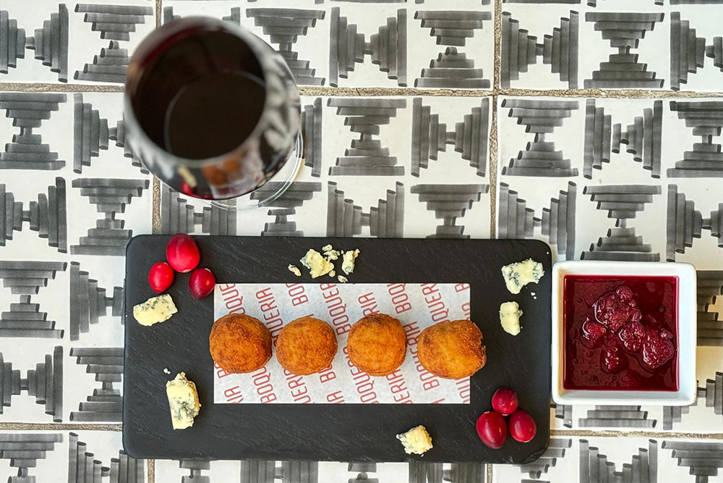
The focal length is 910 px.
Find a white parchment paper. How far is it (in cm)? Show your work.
Position in the image: (341, 318)
Edges: (215, 368), (467, 318)
Size in pixels = √((467 − 215)² + (368 − 318)²) = 257 px
Physical size ≈ 15.7 cm
Depth = focal length × physical size / size in pixels = 910 × 15.7 / 257 = 55.6 cm
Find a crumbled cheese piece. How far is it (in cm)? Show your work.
Position in the image: (182, 401)
Edges: (179, 373), (184, 429)
Size in pixels = √((184 − 179)² + (429 − 373)²) = 56 px
Physical size ≈ 3.4 cm
Depth = focal length × physical size / size in pixels = 910 × 3.4 / 56 = 55.2 cm
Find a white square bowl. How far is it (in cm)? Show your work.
Position in the image: (682, 336)
Edges: (553, 301), (695, 360)
Size in pixels = √((695 − 553)² + (360 − 301)²) = 154 px
Physical size ≈ 8.9 cm
Depth = focal length × physical size / size in pixels = 910 × 8.9 / 154 = 52.6 cm
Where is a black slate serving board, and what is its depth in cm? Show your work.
Position in the image: (331, 421)
Edges: (126, 366), (548, 345)
Size in pixels = √((548 − 126)² + (366 − 345)²) = 423 px
Physical size ≈ 26.0 cm
Depth = focal length × physical size / size in pixels = 910 × 26.0 / 423 = 55.9 cm
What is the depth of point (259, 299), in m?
0.56
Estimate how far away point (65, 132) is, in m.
0.57
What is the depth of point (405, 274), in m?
0.56
